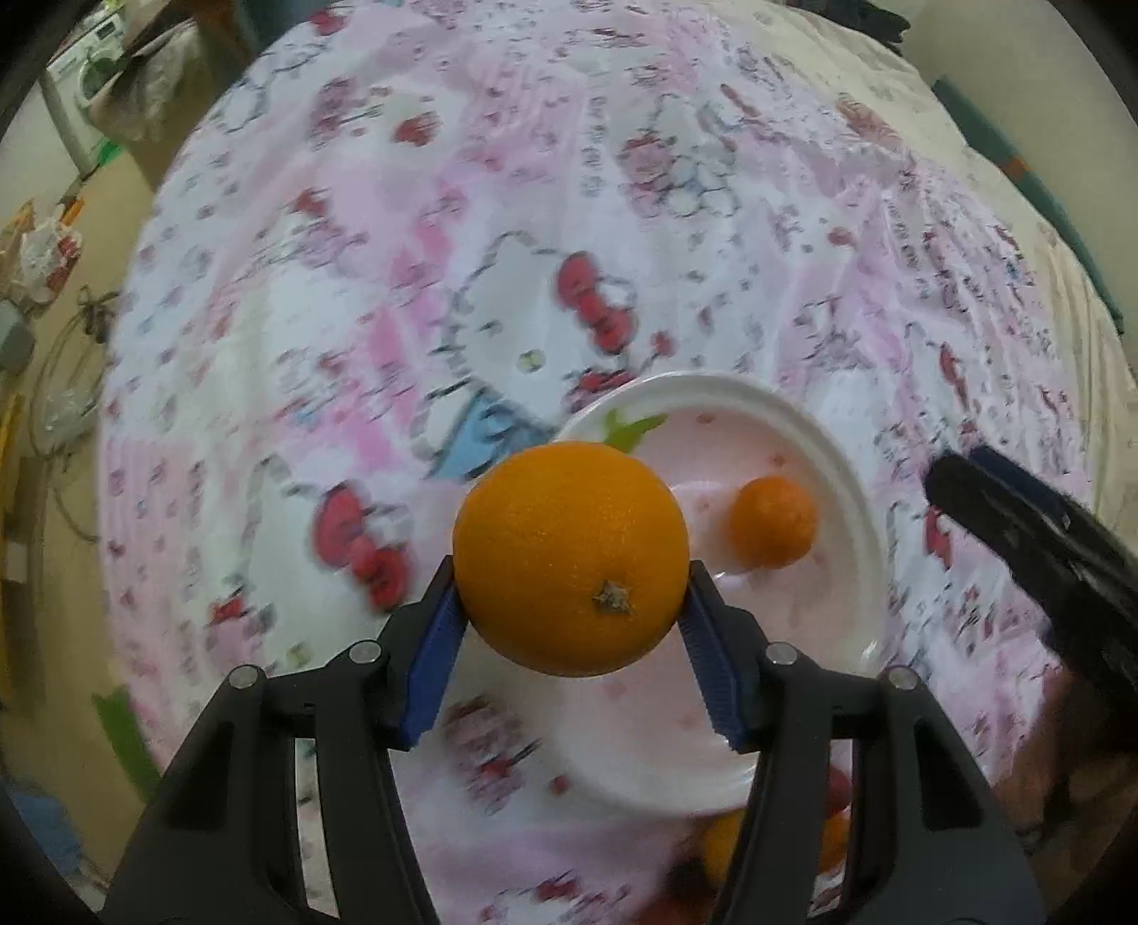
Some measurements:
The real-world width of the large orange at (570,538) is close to fifty-six millimetres.
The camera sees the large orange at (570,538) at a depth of ninety millimetres.
